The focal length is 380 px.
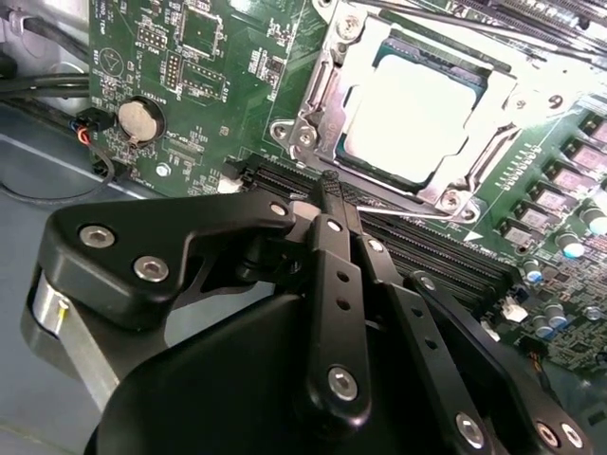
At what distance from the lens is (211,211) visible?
0.096 metres

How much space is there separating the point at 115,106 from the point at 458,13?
0.158 m

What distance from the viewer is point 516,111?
0.140 meters

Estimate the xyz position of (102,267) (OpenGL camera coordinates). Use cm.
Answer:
(-3.5, -0.7, -6.6)

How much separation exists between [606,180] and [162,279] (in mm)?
172

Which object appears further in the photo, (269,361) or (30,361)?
(30,361)

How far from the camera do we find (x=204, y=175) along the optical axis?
19.5cm

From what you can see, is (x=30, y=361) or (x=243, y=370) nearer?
(x=243, y=370)

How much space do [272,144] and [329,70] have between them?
4.5 centimetres

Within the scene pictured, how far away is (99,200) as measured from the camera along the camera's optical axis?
0.193 m

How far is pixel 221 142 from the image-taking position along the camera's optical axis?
18.2 cm

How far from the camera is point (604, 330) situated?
0.190 meters

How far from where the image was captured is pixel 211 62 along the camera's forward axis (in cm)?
16.1

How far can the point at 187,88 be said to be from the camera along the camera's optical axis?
6.73 inches

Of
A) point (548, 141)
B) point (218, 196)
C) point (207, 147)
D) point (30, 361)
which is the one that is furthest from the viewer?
point (207, 147)

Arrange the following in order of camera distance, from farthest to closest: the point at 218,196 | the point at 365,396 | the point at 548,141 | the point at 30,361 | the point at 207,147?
the point at 207,147
the point at 548,141
the point at 30,361
the point at 218,196
the point at 365,396

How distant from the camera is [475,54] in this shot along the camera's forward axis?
13.5 centimetres

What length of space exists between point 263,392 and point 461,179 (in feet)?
0.428

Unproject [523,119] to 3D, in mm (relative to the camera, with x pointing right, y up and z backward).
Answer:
(84, 40, -142)

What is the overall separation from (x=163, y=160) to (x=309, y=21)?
0.101 meters

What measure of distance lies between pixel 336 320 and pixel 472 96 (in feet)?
0.352

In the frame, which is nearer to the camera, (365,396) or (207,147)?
(365,396)

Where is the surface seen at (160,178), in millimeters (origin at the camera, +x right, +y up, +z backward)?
(-76, 25, -203)
